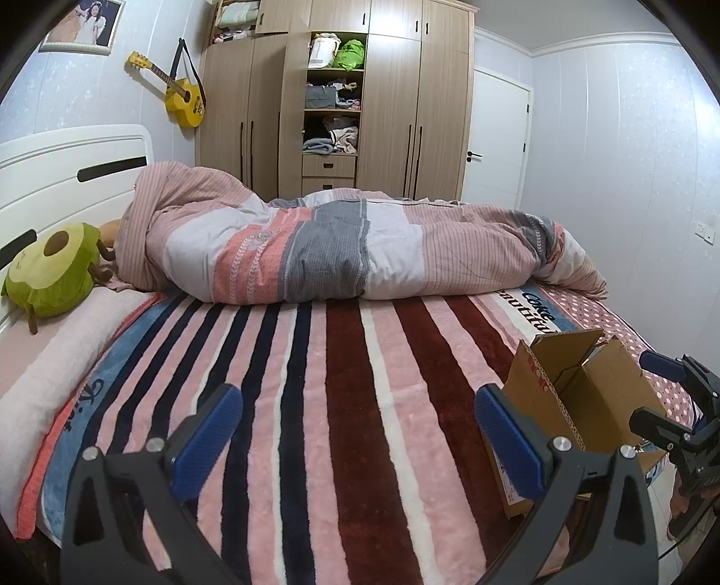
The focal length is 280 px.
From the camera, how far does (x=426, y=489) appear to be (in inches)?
10.66

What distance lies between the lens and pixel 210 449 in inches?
2.99

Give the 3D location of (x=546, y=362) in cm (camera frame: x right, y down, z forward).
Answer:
(22.5, 7.0, 27.1)

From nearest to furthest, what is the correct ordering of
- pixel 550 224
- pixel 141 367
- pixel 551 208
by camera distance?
pixel 141 367, pixel 550 224, pixel 551 208

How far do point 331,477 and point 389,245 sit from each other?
0.500 meters

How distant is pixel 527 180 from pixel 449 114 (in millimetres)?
1362

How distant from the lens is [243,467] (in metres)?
0.280

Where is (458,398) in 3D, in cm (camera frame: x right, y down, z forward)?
(15.3, 14.6, 39.0)

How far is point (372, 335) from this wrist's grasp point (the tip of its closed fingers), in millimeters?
406

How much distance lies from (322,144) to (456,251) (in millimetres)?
1657

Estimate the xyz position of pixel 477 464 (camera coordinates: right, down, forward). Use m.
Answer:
(0.155, 0.209, 0.294)

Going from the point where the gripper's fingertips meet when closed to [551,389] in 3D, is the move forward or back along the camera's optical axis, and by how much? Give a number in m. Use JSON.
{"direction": "forward", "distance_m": 0.059}

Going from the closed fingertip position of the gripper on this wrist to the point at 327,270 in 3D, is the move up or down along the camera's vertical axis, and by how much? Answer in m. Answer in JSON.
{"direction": "up", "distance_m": 0.107}

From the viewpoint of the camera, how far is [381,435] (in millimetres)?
340

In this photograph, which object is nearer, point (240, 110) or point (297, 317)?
point (297, 317)

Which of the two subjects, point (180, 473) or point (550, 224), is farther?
point (550, 224)

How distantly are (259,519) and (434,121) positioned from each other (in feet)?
7.663

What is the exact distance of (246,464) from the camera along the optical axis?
0.285m

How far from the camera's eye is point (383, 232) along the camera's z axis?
664 millimetres

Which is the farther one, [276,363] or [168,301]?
[168,301]

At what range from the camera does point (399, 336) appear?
53.2cm

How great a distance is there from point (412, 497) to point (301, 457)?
0.477 feet

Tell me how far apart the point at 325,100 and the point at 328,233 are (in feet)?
5.527

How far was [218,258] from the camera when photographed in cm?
54.0

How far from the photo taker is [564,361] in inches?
10.87

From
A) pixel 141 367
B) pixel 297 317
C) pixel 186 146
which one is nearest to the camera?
pixel 141 367

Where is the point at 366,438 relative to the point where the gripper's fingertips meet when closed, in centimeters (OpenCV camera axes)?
(1.0, 14.3, 20.5)
